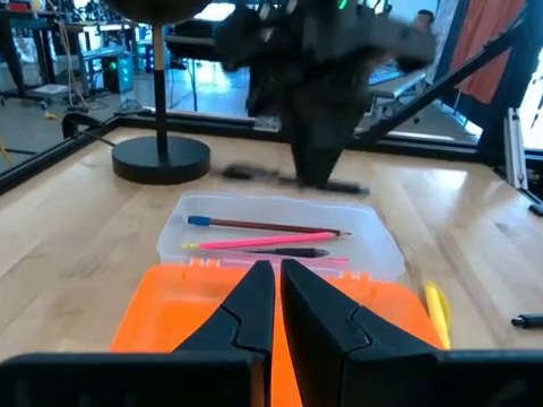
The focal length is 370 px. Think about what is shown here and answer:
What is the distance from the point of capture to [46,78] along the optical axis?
3939 mm

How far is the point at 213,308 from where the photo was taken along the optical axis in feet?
0.993

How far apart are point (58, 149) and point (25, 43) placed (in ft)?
14.288

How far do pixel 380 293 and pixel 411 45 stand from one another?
184 millimetres

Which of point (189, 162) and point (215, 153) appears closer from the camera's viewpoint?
point (189, 162)

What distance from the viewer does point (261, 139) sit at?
2.449 feet

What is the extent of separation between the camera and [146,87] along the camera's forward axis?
4.357 m

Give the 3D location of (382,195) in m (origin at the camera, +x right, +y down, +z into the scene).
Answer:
(0.162, -0.012, 0.557)

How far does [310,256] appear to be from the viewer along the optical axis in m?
0.385

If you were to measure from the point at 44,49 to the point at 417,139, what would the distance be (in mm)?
4395

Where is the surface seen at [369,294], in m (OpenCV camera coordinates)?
(0.078, 0.074, 0.304)

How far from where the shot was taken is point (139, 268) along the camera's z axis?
346 millimetres

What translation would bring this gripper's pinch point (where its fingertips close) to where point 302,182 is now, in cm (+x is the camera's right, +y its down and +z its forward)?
(2.4, -3.7, 18.7)

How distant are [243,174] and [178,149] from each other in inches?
4.44

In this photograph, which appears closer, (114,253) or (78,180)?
(114,253)

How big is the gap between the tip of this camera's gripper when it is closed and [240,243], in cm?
27.6

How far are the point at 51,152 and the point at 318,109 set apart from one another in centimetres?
47.5

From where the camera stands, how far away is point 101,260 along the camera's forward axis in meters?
0.350

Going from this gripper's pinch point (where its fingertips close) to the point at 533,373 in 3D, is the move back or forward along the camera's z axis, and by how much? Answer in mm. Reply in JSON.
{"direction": "back", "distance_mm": 72}

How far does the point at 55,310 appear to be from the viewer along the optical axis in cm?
28.6

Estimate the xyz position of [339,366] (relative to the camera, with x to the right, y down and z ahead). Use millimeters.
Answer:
(11, 28, 63)

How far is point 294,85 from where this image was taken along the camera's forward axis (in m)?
0.269

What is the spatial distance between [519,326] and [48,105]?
4.500m

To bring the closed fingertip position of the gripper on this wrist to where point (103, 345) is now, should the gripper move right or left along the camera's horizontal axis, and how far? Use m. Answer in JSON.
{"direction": "left", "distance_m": 0.127}

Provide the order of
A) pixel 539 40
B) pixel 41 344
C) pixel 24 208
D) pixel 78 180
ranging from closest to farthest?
pixel 41 344, pixel 24 208, pixel 78 180, pixel 539 40

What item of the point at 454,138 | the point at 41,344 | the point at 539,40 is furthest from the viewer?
the point at 454,138

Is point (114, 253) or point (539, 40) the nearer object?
point (114, 253)
